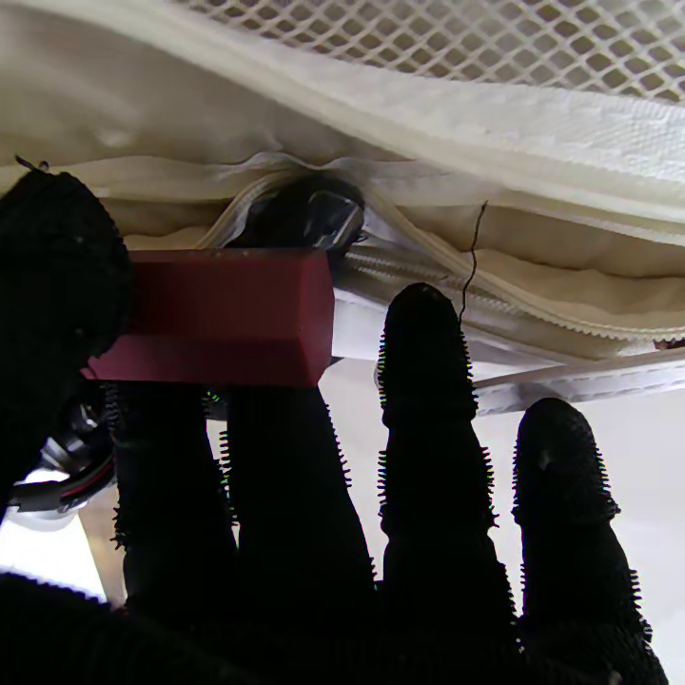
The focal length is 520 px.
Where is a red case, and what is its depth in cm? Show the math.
Location: (204, 314)
Endpoints: (208, 382), (212, 250)
Size in the image = sqrt((212 - 208)**2 + (382 - 250)**2) = 132 px
Real size ~ 2.7 cm
Distance from the camera = focal length * real size / size in the image = 520 * 2.7 / 132 = 10.6 cm
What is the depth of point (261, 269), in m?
0.100
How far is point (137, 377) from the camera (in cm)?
10.9
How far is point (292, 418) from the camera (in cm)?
11.1
